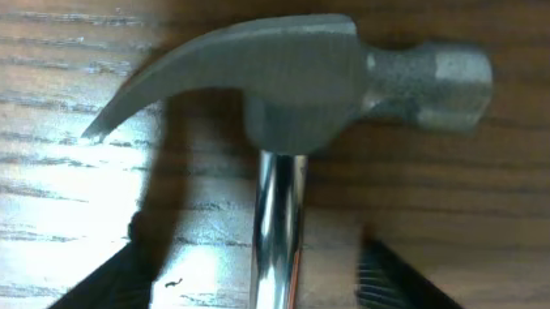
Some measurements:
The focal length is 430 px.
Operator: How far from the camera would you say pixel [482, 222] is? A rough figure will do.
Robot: Measured from the camera, pixel [482, 222] is 10 centimeters away.
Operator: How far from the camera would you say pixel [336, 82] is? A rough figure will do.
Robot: Measured from the camera, pixel [336, 82] is 7 centimeters away.
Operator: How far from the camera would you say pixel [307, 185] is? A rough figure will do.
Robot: Measured from the camera, pixel [307, 185] is 9 centimeters away.
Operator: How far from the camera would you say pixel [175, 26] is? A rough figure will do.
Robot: Measured from the camera, pixel [175, 26] is 8 centimeters away.
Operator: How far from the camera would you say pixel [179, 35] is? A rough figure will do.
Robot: Measured from the camera, pixel [179, 35] is 8 centimeters away.
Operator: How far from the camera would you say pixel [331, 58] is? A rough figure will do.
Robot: Measured from the camera, pixel [331, 58] is 7 centimeters away.
